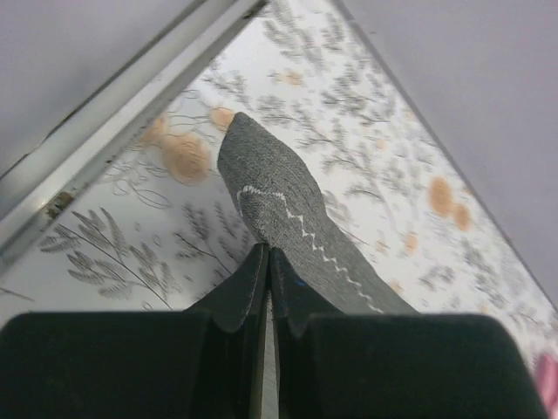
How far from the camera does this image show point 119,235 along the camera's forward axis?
185mm

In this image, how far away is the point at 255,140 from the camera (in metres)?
0.183

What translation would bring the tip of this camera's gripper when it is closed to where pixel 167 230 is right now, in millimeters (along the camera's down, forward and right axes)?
(-7, 49, -59)

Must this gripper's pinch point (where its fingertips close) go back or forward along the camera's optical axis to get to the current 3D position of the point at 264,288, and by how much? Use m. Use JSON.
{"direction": "back", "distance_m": 0.050}

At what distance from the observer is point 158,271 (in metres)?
0.194

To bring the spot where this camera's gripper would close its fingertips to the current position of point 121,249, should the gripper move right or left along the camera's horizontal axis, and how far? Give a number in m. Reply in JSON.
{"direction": "left", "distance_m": 0.081}

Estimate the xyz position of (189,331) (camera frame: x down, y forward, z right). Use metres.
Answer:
(0.011, 0.032, -0.008)

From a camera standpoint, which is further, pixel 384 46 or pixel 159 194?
pixel 384 46

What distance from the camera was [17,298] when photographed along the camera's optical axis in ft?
0.526

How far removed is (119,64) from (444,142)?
1.021ft

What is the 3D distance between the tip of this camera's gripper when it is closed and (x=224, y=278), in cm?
7.3

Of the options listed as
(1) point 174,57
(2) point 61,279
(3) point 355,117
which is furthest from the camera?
(3) point 355,117

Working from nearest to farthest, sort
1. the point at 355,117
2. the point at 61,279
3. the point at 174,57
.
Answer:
1. the point at 61,279
2. the point at 174,57
3. the point at 355,117

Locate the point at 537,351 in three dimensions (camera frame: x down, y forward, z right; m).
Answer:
(0.171, 0.418, 0.328)

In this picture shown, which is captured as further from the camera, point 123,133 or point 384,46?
point 384,46

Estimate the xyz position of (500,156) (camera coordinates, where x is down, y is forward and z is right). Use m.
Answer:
(-0.056, 0.340, 0.230)

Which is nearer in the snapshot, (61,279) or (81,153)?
(61,279)

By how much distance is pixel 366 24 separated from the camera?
30.5 centimetres

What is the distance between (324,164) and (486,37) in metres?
0.162

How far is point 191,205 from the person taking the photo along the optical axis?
0.207m

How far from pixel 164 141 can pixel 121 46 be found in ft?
0.248

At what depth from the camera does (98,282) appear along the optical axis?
17.8 centimetres

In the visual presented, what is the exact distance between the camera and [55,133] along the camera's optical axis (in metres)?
0.193

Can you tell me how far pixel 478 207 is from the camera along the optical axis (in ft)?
1.226

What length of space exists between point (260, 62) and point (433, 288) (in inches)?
9.96

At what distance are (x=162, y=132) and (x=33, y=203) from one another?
0.258 ft

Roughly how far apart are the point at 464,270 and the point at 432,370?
37.2 cm
